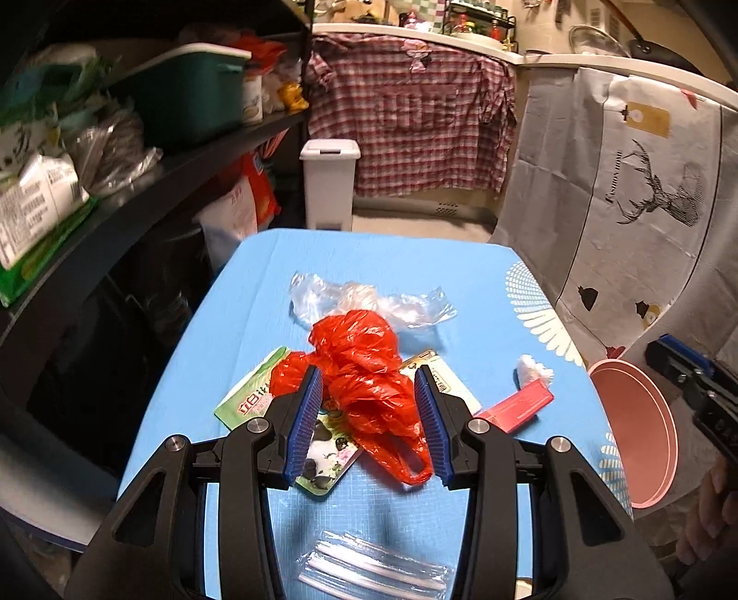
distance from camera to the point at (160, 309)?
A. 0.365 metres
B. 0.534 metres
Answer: A
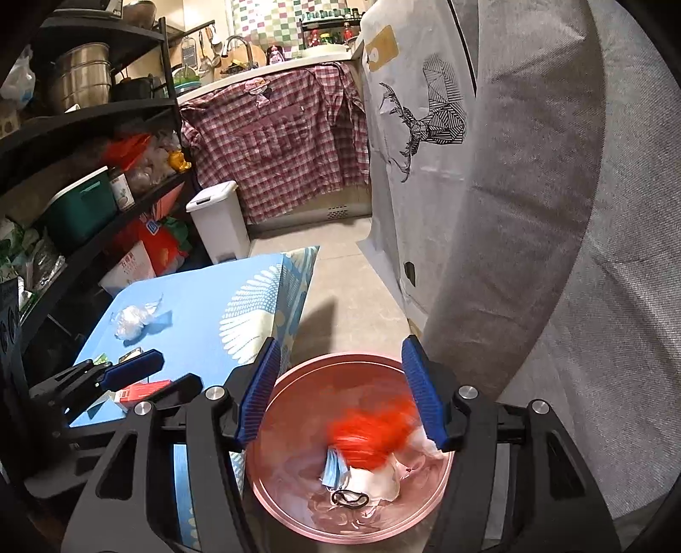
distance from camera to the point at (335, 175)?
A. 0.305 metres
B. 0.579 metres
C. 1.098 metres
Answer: C
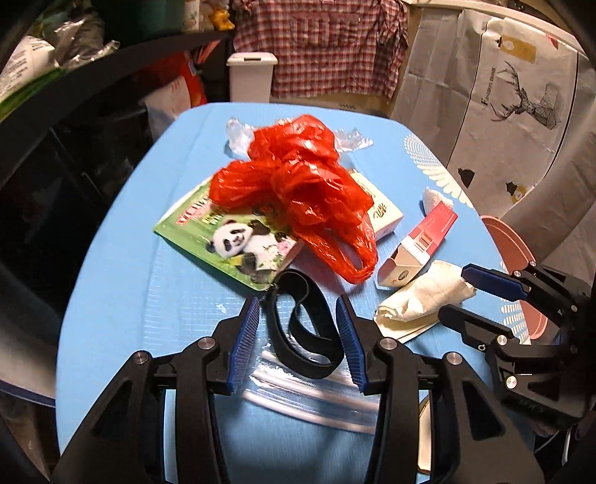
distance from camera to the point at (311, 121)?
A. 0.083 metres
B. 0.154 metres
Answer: B
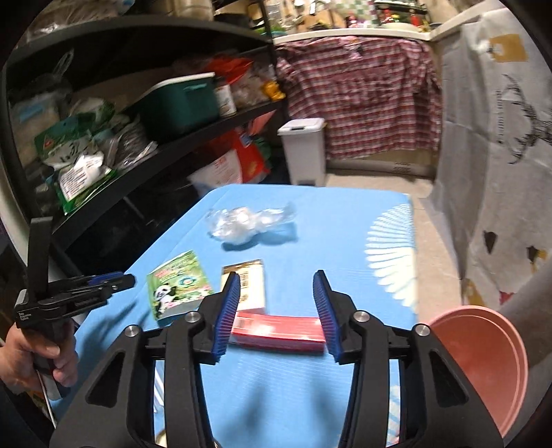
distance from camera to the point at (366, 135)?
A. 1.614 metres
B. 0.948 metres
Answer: B
